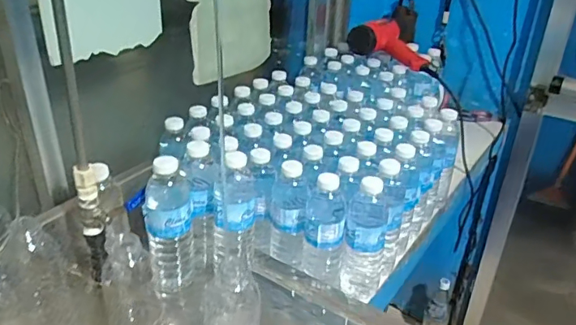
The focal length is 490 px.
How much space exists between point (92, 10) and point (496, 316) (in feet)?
6.070

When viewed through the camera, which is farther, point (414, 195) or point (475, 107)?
point (475, 107)

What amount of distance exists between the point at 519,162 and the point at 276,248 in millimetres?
933

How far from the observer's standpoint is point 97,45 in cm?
73.7

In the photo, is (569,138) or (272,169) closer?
(272,169)

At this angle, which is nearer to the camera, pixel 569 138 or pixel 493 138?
pixel 493 138

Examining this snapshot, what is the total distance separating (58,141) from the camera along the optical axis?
713 mm

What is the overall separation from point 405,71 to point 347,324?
2.110ft

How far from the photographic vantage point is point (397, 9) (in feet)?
4.497

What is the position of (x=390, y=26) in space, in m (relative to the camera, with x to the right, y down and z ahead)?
(0.248, -0.328, 1.177)

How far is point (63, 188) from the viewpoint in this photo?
2.424 ft

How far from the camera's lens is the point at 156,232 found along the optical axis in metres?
0.662

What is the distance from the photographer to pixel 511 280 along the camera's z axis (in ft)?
6.698

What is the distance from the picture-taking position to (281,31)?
132.2cm

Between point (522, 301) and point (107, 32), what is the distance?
1.915m

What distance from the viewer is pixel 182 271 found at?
725mm

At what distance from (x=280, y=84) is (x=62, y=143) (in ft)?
1.499

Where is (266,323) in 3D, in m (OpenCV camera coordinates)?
(-0.031, 0.231, 0.698)

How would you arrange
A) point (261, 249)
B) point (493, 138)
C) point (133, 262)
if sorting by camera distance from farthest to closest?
1. point (493, 138)
2. point (261, 249)
3. point (133, 262)

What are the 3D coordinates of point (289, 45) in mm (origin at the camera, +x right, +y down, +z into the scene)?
(3, -319, 1328)

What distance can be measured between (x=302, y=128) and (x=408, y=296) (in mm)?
1187

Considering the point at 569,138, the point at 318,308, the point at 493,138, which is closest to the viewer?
the point at 318,308

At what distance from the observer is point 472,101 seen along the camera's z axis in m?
1.390
